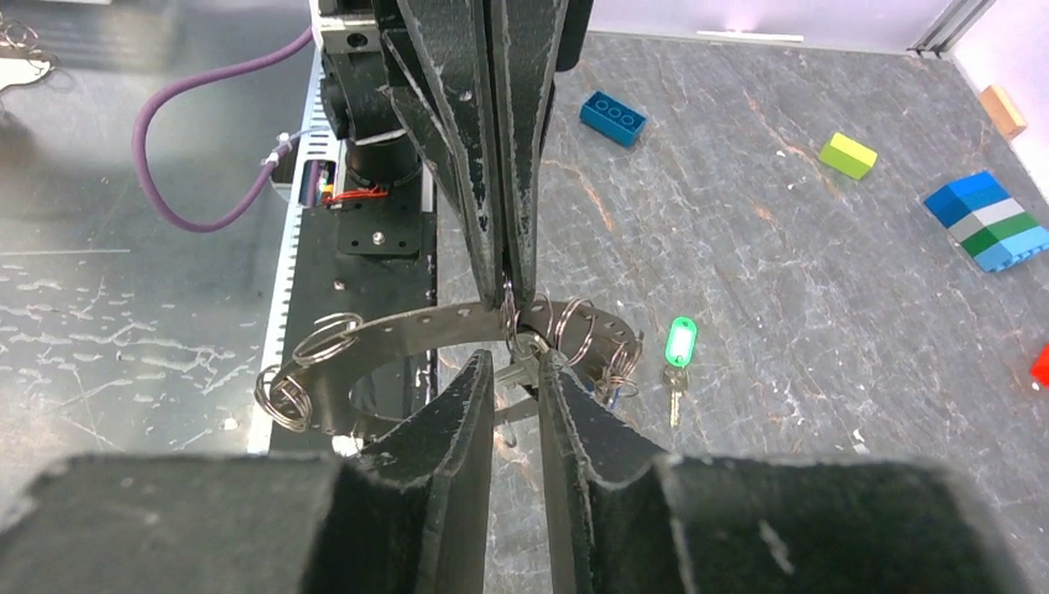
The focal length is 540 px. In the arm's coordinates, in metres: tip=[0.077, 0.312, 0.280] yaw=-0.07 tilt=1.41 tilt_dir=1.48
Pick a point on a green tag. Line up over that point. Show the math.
Green tag: at (683, 328)
Where the gripper would land: (514, 362)
Error right in the picture ≈ 0.180 m
Error up in the picture ≈ 0.149 m
Picture right, in the arm's axes = (cos(yaw), sin(yaw)) = (cos(-0.07), sin(-0.07)) = (0.998, -0.070)
Picture up, in the arm's axes = (-sin(yaw), cos(yaw)) = (0.070, 0.998)
Move = error right × picture right + error up × picture up = 0.180 × (0.998, -0.070) + 0.149 × (0.070, 0.998) = (0.190, 0.136) m
New position = tip + move = (0.077, 0.312) + (0.190, 0.136) = (0.267, 0.448) m
Length of the move = √(0.190² + 0.136²) = 0.234 m
Lined up to begin with (within 0.02 m)? 0.234 ≥ 0.02, so no
